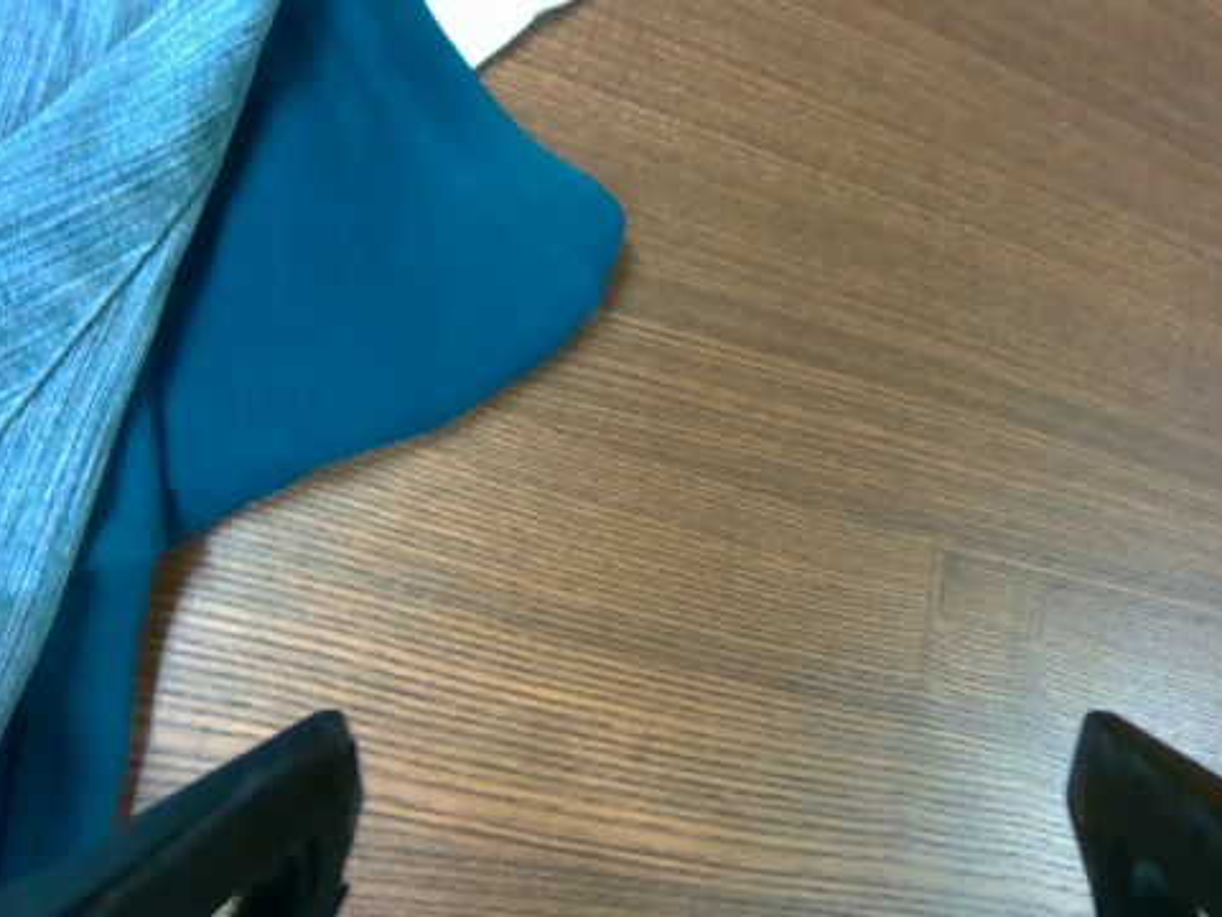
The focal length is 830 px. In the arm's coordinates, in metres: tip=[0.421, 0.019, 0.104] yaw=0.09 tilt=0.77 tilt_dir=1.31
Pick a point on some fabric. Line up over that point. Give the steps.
Fabric: at (72, 110)
Where the gripper would land: (567, 712)
Offset right in the picture ≈ -0.111 m
Offset up in the picture ≈ 0.115 m
Picture right, in the arm's axes = (cos(yaw), sin(yaw)) = (cos(0.09), sin(0.09)) = (0.996, 0.090)
Picture up, in the arm's axes = (-sin(yaw), cos(yaw)) = (-0.090, 0.996)
Move = offset right × picture right + offset up × picture up = -0.111 × (0.996, 0.090) + 0.115 × (-0.090, 0.996) = (-0.121, 0.105) m
New position = tip + move = (0.421, 0.019) + (-0.121, 0.105) = (0.300, 0.124) m
Distance to move = √((-0.121)² + 0.105²) = 0.160 m
Lined up before moving (within 0.02 m)? 0.160 ≥ 0.02, so no
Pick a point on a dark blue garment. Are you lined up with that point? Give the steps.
Dark blue garment: at (395, 271)
Where the gripper would land: (567, 712)
Offset right in the picture ≈ -0.050 m
Offset up in the picture ≈ 0.104 m
Picture right, in the arm's axes = (cos(yaw), sin(yaw)) = (cos(0.09), sin(0.09)) = (0.996, 0.090)
Picture up, in the arm's axes = (-sin(yaw), cos(yaw)) = (-0.090, 0.996)
Move = offset right × picture right + offset up × picture up = -0.050 × (0.996, 0.090) + 0.104 × (-0.090, 0.996) = (-0.059, 0.099) m
New position = tip + move = (0.421, 0.019) + (-0.059, 0.099) = (0.362, 0.118) m
Distance to move = √((-0.059)² + 0.099²) = 0.115 m
Lined up (within 0.02 m)? 0.115 ≥ 0.02, so no
